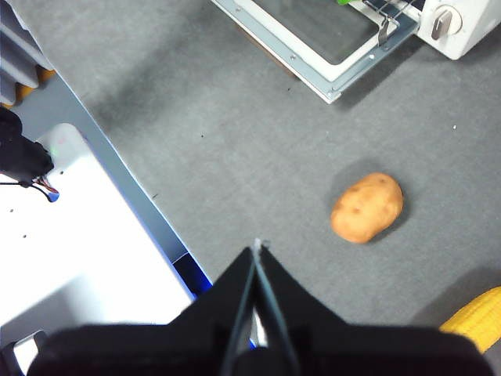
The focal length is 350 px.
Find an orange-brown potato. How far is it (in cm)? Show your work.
Position in the image: (371, 204)
Edge pixels: (335, 231), (398, 185)
Apparent size = sqrt((398 - 335)^2 + (231 - 185)^2) = 78 px
Real size ≈ 8.9 cm
Distance = focal length * real size / apparent size = 350 * 8.9 / 78 = 39.9 cm
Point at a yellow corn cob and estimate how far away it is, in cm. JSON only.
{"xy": [477, 321], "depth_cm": 35.3}
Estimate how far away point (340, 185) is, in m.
0.462
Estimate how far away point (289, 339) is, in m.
0.073
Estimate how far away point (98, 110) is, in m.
0.560
